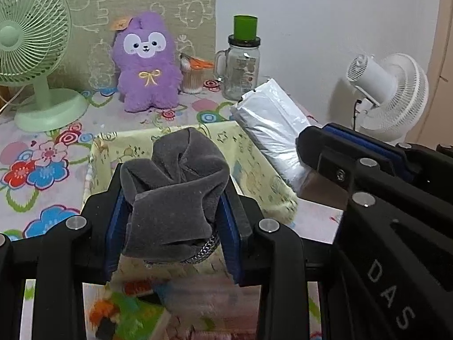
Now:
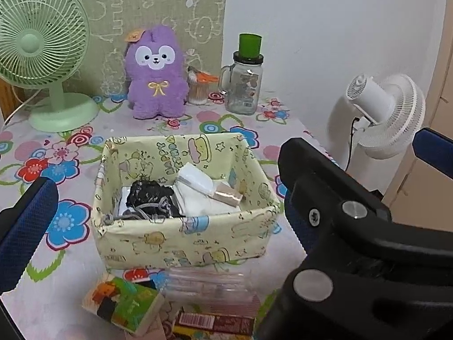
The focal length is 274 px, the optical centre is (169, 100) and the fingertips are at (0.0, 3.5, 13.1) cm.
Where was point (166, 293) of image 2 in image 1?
[173, 308]
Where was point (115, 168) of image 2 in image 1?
[106, 168]
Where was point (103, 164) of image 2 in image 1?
[92, 164]
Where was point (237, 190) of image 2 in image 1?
[244, 185]
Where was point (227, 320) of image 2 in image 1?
[246, 337]
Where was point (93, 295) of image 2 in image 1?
[90, 315]
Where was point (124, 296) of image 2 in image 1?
[125, 316]
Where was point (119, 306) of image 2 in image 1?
[120, 328]
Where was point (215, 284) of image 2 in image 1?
[227, 293]
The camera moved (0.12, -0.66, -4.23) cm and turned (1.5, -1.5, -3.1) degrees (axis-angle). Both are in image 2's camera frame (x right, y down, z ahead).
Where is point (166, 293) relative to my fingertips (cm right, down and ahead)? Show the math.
Match in image 1: (173, 308)
Lens distortion: too large to triangulate
Estimated depth: about 23.9 cm
Right of the camera: about -0.3 cm
Down from the camera: about 20.4 cm
From the fingertips = (right, down, depth) - fingertips = (-0.3, 20.4, 23.9) - (0.0, 3.5, 13.1) = (-0.3, 16.9, 10.8) cm
Between the fingers? no
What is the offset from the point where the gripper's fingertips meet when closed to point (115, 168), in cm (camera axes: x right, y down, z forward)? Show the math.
Match in image 1: (106, 168)
Lens distortion: small
With the camera's turn undone = (106, 168) rotated by (-1.5, 1.5, 3.1) degrees = (109, 172)
Parallax in x = 109 - 115 = -6 px, too small to triangulate
Estimated depth: about 36.7 cm
Right of the camera: about -7.5 cm
Down from the camera: about 9.4 cm
From the fingertips = (right, down, depth) - fingertips = (-7.5, 9.4, 36.7) - (0.0, 3.5, 13.1) = (-7.5, 5.9, 23.6) cm
Between the fingers? no
